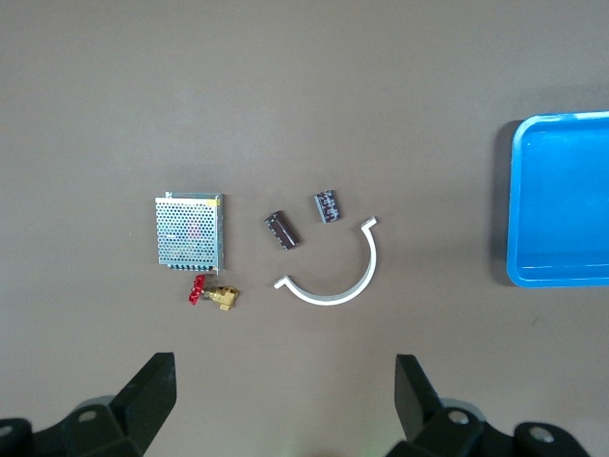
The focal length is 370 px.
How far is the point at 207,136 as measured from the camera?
1.991 ft

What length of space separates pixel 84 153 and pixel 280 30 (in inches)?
14.99

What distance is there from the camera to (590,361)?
2.066 feet

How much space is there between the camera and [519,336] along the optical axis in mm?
631

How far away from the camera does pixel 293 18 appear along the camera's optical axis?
0.567m

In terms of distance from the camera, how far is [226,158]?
2.005 ft

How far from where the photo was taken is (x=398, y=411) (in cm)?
14.5

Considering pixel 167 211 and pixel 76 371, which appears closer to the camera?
pixel 167 211

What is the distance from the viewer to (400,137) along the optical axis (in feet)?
1.924

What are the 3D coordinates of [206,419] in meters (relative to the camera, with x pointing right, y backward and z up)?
(-0.186, -0.701, -0.363)

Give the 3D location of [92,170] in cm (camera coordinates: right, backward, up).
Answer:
(-35.6, -63.0, 9.8)

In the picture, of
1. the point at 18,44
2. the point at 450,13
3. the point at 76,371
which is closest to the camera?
the point at 450,13

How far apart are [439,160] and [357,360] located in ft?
1.207

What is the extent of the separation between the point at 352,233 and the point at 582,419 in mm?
532

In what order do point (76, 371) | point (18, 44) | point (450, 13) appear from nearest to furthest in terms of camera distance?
point (450, 13) < point (18, 44) < point (76, 371)

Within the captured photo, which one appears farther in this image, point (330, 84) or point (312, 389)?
point (312, 389)

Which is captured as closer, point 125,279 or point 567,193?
point 567,193

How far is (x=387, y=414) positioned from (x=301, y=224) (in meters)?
0.384

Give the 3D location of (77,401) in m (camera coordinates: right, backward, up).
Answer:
(-0.437, -0.713, -0.333)

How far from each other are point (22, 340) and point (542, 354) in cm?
94.3

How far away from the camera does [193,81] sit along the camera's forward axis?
593 mm

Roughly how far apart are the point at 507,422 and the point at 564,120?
52.4 cm

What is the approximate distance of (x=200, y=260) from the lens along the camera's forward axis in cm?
60.9
